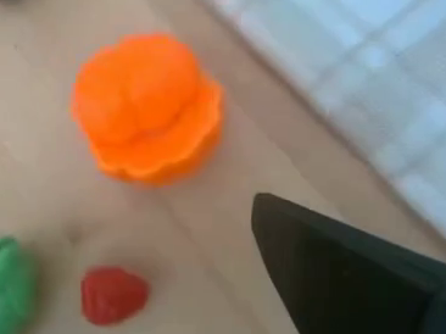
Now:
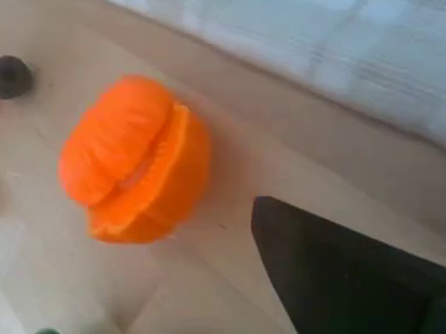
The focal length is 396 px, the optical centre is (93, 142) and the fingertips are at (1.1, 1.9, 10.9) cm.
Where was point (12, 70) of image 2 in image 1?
out of view
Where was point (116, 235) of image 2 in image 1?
[134, 177]
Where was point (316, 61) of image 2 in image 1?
[321, 81]
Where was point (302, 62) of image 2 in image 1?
[311, 78]
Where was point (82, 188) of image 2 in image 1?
[106, 126]
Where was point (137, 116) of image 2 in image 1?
[177, 79]
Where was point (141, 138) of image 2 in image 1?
[176, 100]
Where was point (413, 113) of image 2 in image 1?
[372, 142]
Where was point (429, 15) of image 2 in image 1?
[400, 74]
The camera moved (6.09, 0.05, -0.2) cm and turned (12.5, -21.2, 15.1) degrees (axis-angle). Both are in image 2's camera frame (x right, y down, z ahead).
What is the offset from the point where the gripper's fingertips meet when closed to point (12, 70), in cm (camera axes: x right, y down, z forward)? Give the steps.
Match in image 1: out of view, so can't triangulate
Depth ≈ 20.7 cm
Right of the camera = (x - centre x) × depth / focal length = (12 - 93) × 20.7 / 396 = -4.2 cm
Down from the camera = (y - centre y) × depth / focal length = (70 - 142) × 20.7 / 396 = -3.8 cm
From the fingertips = (right, down, depth) - fingertips = (-4.2, -3.8, 20.7) - (1.1, 1.9, 10.9) = (-5.3, -5.7, 9.8) cm
If I closed now, would that point be between the fingertips? no
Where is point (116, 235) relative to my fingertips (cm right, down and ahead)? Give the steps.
Match in image 1: (134, 177)
Lens distortion: small
Without the rotation = (134, 177) rotated by (-12.5, 21.2, -15.1) degrees = (323, 242)
Parallax in x = 323 - 116 = 207 px
Pixels from centre = 323 - 93 = 230 px
Depth = (focal length × move right - pixels from centre × move ahead) / parallax = (396 × 6.09 - 230 × (-0.2)) / 207 = (2411.64 - (-46)) / 207 = 2457.64 / 207 = 11.9 cm
Right of the camera = (x - centre x) × depth / focal length = (116 - 93) × 11.9 / 396 = 0.7 cm
Down from the camera = (y - centre y) × depth / focal length = (235 - 142) × 11.9 / 396 = 2.8 cm
From the fingertips = (right, down, depth) - fingertips = (0.7, 2.8, 11.9) - (1.1, 1.9, 10.9) = (-0.4, 0.9, 1.0) cm
If I closed now, would that point be between the fingertips? maybe
